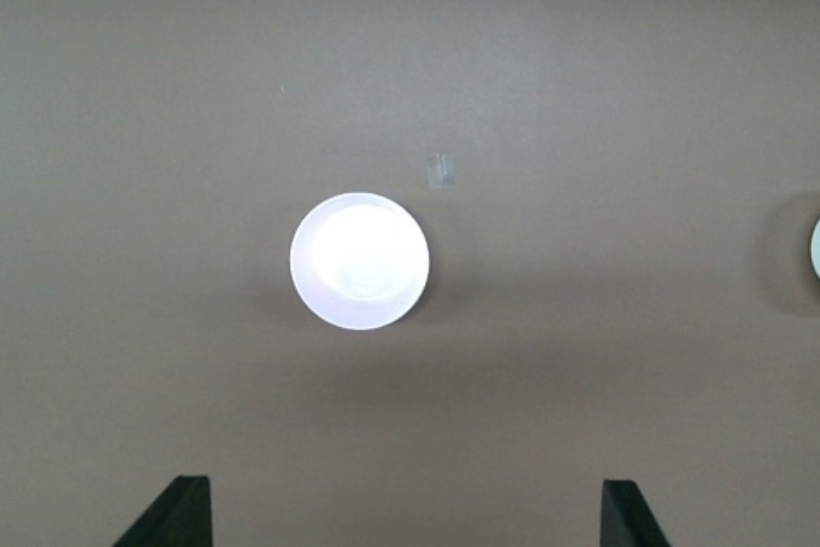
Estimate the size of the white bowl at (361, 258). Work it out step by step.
Physical size ≈ 12.1 cm
Edges: (291, 261), (427, 261)
Size in pixels = 427 - 291 = 136 px
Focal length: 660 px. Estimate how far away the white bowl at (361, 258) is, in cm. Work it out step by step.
Depth = focal length · physical size / size in pixels = 660 · 12.1 / 136 = 58.7 cm
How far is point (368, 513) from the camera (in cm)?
63.4
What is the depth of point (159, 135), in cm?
59.9
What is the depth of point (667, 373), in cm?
62.0
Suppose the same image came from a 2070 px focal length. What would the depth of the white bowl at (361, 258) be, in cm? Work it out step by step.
Depth = focal length · physical size / size in pixels = 2070 · 12.1 / 136 = 184.2 cm
